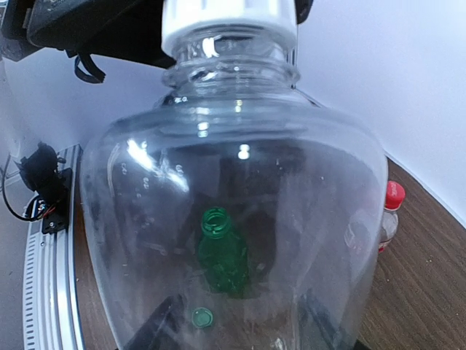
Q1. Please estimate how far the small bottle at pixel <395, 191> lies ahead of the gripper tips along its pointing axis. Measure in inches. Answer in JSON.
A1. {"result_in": 5.7}

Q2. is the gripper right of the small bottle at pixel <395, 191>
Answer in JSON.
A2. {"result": false}

